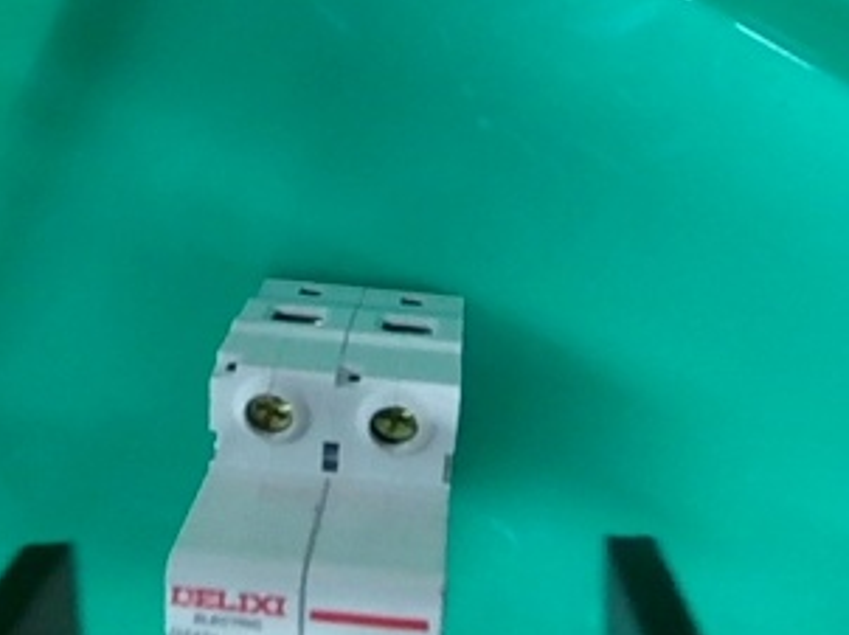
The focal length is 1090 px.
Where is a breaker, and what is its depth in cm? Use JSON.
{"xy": [321, 599], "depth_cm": 13.8}
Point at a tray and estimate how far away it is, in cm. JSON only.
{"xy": [771, 231], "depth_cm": 18.7}
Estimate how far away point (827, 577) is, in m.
0.203
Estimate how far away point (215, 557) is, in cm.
14.1
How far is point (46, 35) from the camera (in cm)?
18.6
